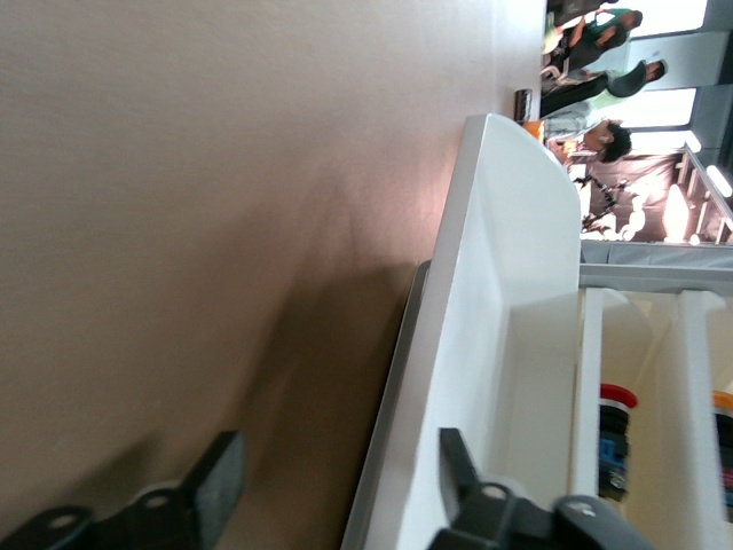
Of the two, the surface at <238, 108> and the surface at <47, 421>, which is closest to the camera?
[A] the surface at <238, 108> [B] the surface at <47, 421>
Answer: [B] the surface at <47, 421>
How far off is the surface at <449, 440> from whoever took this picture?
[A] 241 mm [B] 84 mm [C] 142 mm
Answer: [C] 142 mm
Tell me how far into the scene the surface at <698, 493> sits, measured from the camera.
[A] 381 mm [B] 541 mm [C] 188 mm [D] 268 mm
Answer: [D] 268 mm
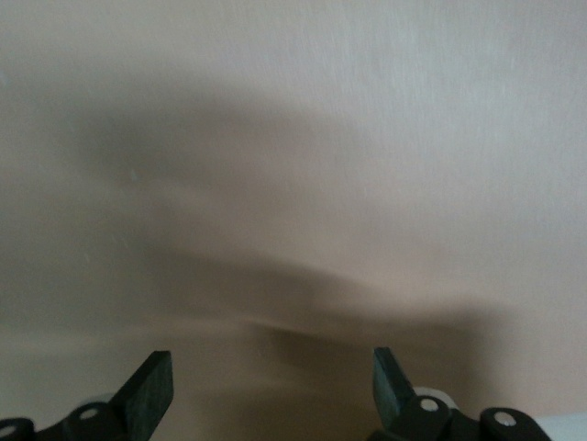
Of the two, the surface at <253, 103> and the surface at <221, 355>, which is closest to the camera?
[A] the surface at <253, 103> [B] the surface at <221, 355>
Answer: [A] the surface at <253, 103>
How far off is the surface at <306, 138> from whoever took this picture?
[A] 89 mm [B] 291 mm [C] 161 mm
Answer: [C] 161 mm
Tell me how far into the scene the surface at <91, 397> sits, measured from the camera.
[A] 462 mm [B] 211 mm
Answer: [B] 211 mm
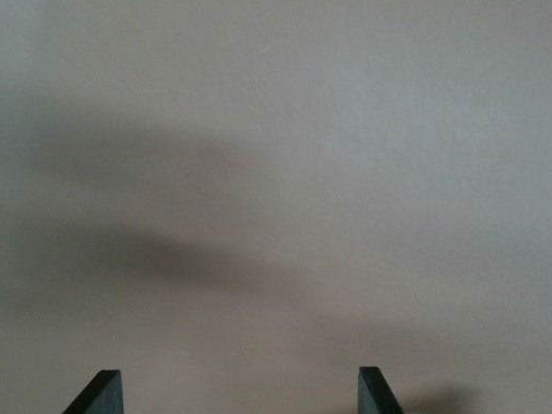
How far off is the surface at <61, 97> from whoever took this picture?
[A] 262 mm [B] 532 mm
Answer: [A] 262 mm
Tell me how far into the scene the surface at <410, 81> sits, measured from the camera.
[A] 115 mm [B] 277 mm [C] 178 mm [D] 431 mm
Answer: [B] 277 mm
